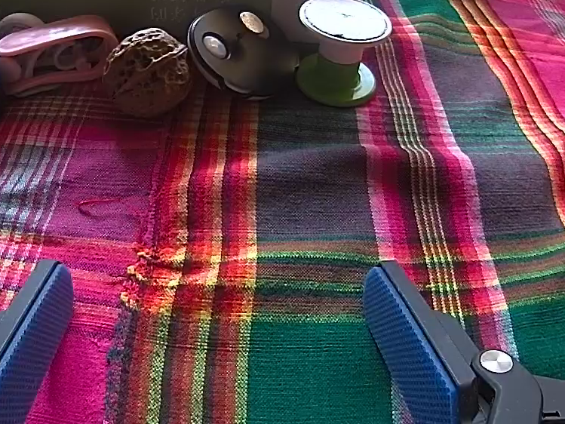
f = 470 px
(1) Counting objects from the left edge of the photo, would the spool at (342, 48) be counted before the walnut at (146, 72)?
Solution: No.
(2) Is the pixel column number of the walnut at (146, 72) lower than that of the image's centre column?
Solution: Yes.
